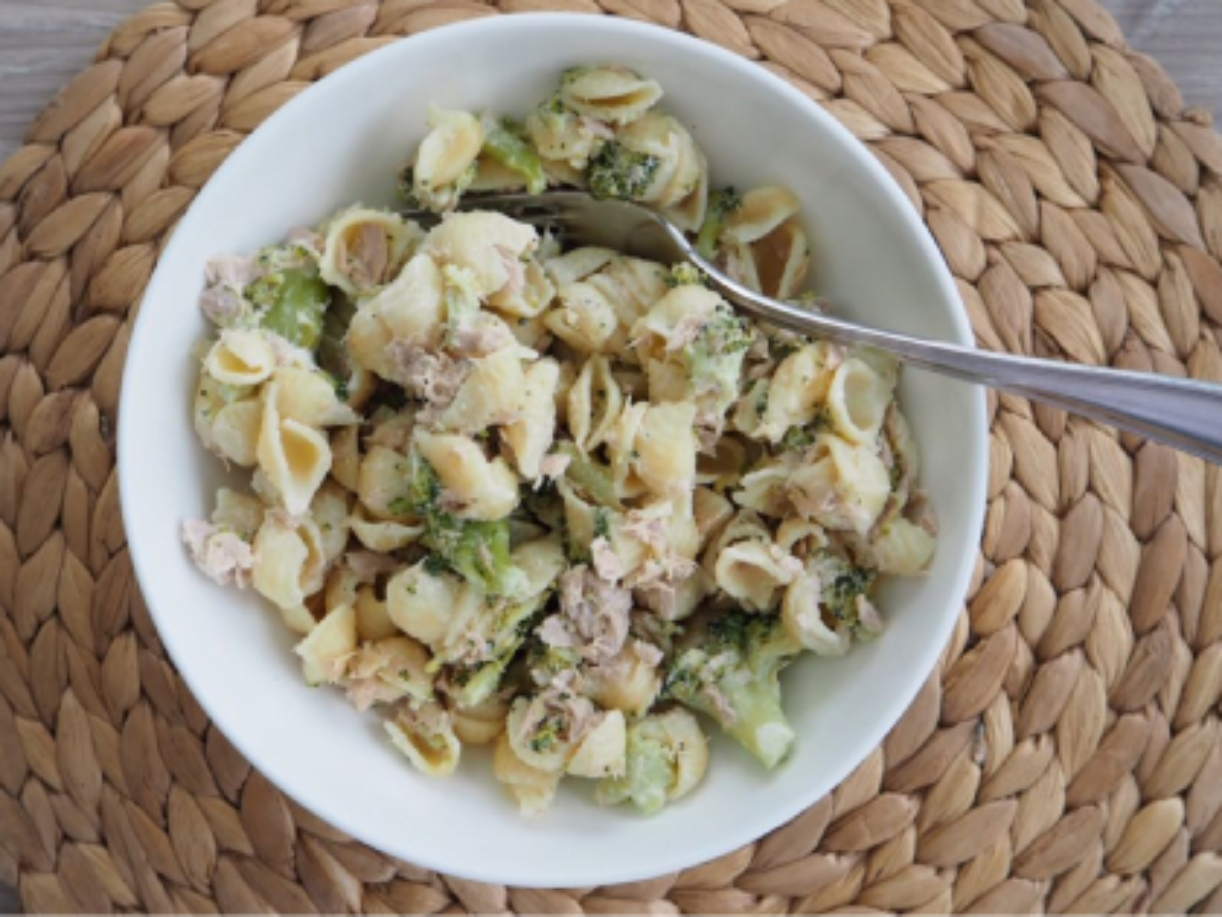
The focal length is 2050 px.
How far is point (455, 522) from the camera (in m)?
0.41
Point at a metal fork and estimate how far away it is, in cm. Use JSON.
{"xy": [1060, 385], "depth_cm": 39.6}
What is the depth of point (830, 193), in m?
0.42
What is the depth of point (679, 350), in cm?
40.9
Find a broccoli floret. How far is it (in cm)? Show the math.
Position in the image: (740, 682)
Endpoints: (720, 618), (772, 767)
Apparent size = √((772 − 720)² + (767 − 618)²) = 158 px
Real size ≈ 3.3 cm
Depth = focal length × real size ÷ apparent size = 2050 × 3.3 ÷ 158 = 42.8 cm
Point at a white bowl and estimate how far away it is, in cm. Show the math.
Position in the image: (365, 164)
Endpoints: (443, 871), (635, 24)
Apparent size = √((635 − 443)² + (871 − 24)²) = 868 px
Real size ≈ 17.7 cm
Depth = focal length × real size ÷ apparent size = 2050 × 17.7 ÷ 868 = 41.8 cm
